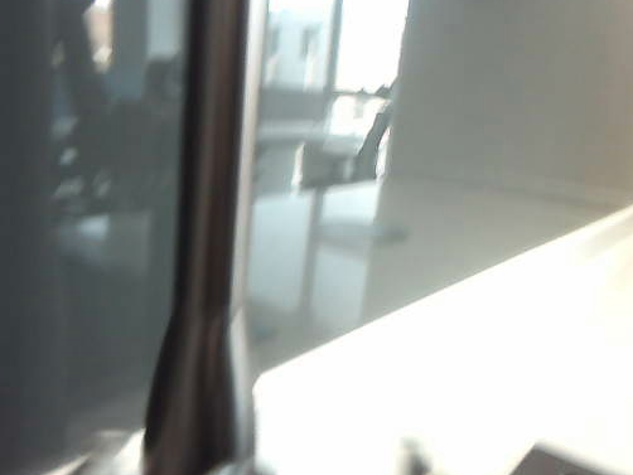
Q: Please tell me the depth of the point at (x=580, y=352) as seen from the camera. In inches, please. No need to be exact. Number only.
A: 22
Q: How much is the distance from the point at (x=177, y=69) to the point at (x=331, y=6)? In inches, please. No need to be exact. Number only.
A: 5
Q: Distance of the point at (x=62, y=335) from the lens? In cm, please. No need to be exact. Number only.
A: 24
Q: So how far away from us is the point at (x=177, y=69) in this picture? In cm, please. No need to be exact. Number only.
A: 26
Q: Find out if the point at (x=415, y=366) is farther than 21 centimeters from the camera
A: yep
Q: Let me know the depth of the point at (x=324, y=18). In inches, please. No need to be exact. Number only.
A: 13
